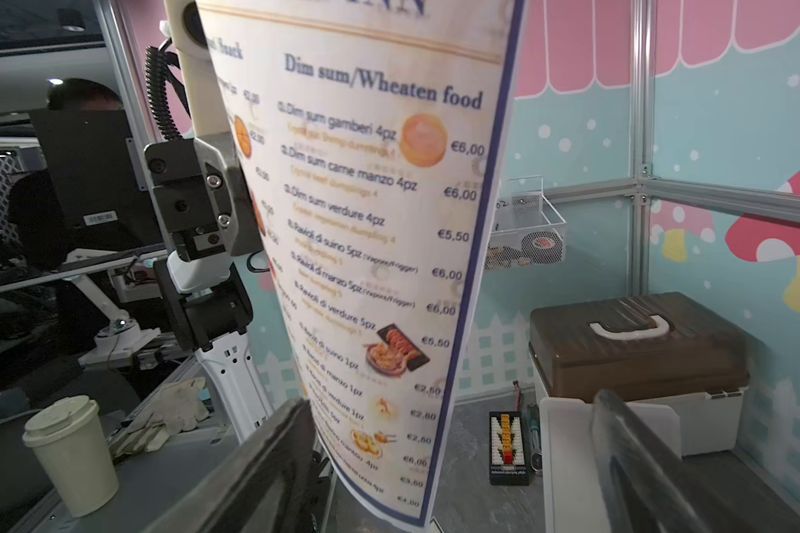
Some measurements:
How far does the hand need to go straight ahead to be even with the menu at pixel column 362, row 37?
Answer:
About 0.5 in
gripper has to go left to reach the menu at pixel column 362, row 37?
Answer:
Yes
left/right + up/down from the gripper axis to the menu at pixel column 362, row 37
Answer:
Left by 0.7 in, then up by 3.6 in
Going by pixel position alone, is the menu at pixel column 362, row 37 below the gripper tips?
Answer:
No
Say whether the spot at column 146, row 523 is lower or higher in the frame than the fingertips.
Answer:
Lower
